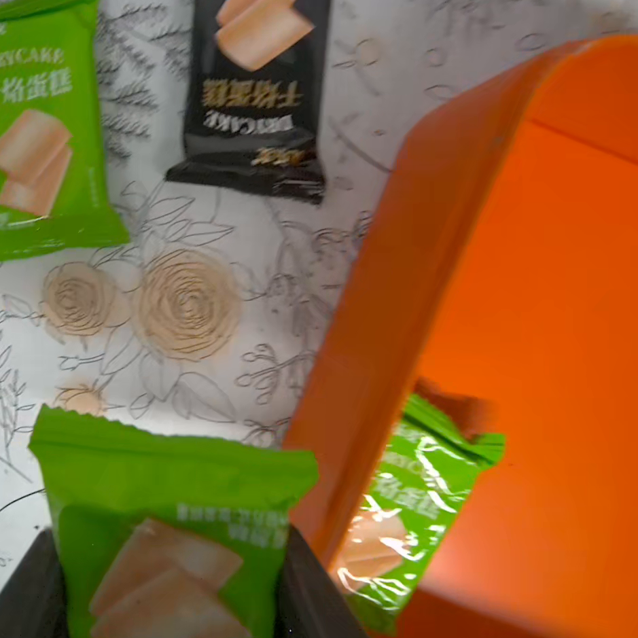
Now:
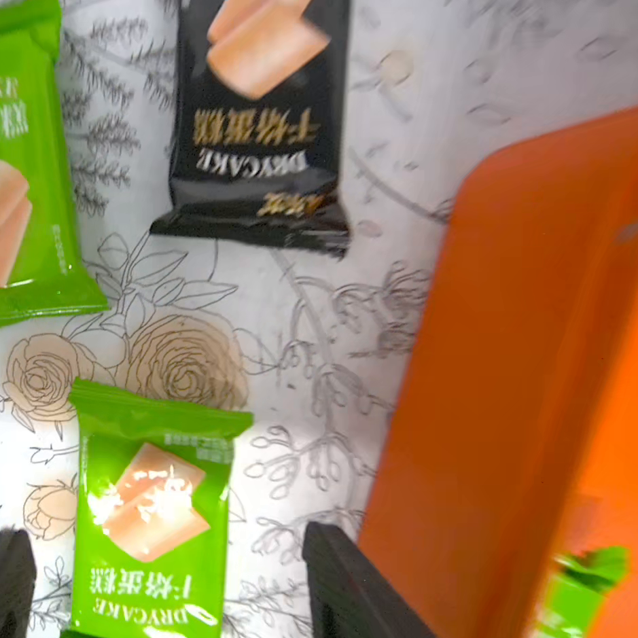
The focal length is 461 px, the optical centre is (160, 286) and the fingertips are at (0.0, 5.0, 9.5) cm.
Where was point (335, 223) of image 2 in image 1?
[314, 174]
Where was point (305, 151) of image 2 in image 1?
[291, 114]
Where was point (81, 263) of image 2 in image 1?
[108, 202]
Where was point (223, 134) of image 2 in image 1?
[226, 98]
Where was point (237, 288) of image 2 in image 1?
[234, 229]
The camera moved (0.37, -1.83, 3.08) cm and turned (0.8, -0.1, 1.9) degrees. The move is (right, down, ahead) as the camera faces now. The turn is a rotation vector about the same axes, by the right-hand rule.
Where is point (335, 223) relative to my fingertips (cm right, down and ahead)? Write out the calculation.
Match in image 1: (314, 174)
Lens distortion: small, but non-square pixels can throw off triangulation
Depth by eye ≈ 12.2 cm
Right of the camera = (x − centre x) × depth / focal length = (335 − 160) × 12.2 / 461 = 4.6 cm
Down from the camera = (y − centre y) × depth / focal length = (223 − 286) × 12.2 / 461 = -1.7 cm
Offset = (right, down, depth) − fingertips = (4.6, -1.7, 12.2) − (0.0, 5.0, 9.5) = (4.6, -6.7, 2.7) cm
Would closing now pinch that exact spot? no
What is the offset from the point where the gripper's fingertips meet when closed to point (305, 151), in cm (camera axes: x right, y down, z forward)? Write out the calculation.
Match in image 1: (291, 114)
Lens distortion: small, but non-square pixels can throw off triangulation
Depth by eye ≈ 11.7 cm
Right of the camera ≈ 3.7 cm
Down from the camera ≈ -3.2 cm
Offset = (right, down, depth) − fingertips = (3.7, -3.2, 11.7) − (0.0, 5.0, 9.5) = (3.7, -8.2, 2.2) cm
Would closing now pinch that exact spot? no
